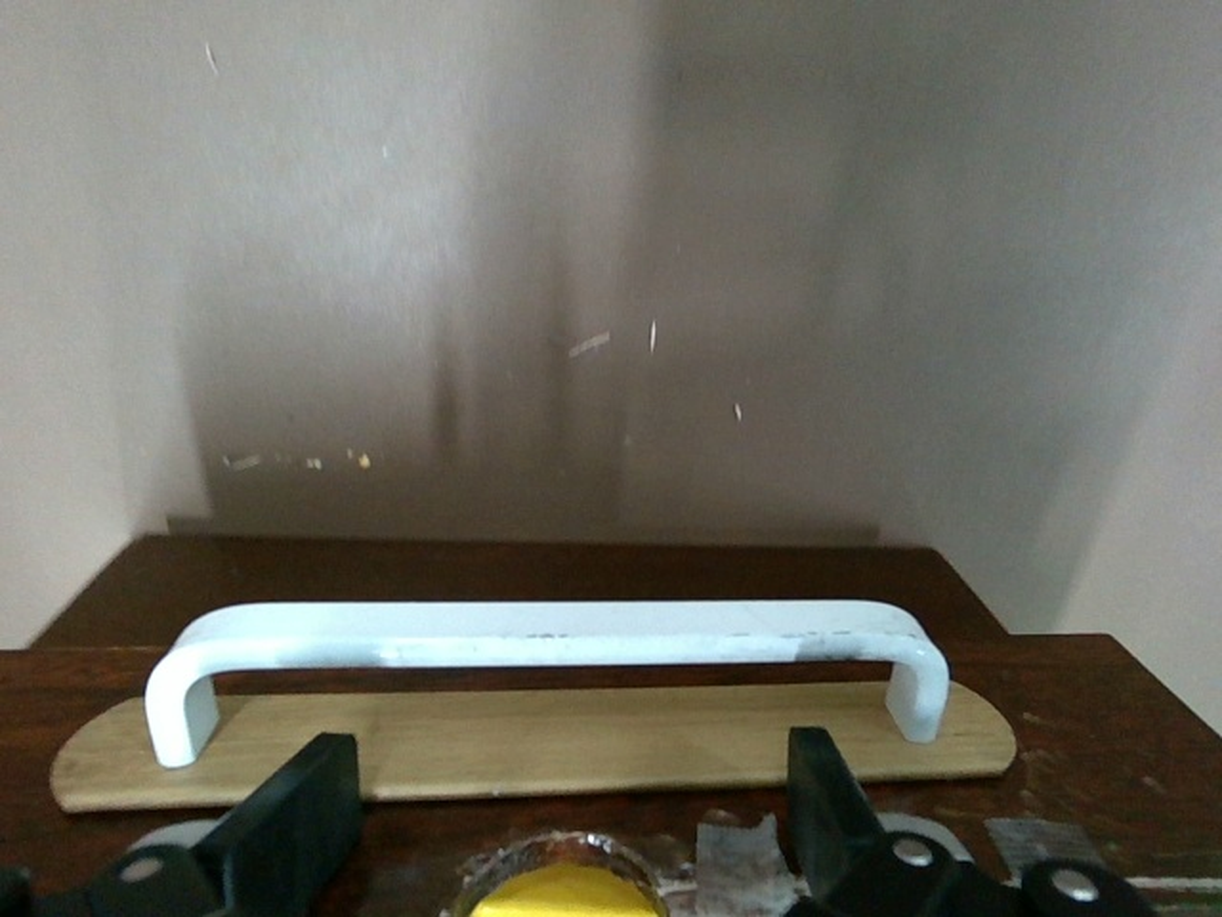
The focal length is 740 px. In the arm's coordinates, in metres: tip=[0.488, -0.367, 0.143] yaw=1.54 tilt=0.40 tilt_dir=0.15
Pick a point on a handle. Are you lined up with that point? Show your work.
Handle: pixel (554, 631)
Going straight down, the gripper lands at: (570, 746)
Gap right in the image ~ -0.002 m
Gap up in the image ~ 0.030 m
Image right, in the arm's axes = (cos(yaw), sin(yaw)) = (cos(1.54), sin(1.54)) = (0.031, 1.000)
Image up, in the arm's axes = (-sin(yaw), cos(yaw)) = (-1.000, 0.031)
Move = gap right * image right + gap up * image up = -0.002 * (0.031, 1.000) + 0.030 * (-1.000, 0.031) = (-0.030, -0.001) m
Goal = tip + move = (0.488, -0.367) + (-0.030, -0.001) = (0.458, -0.368) m
Length of the move = sqrt((-0.030)**2 + (-0.001)**2) = 0.030 m
Lined up (within 0.02 m)? 0.030 >= 0.02, so no
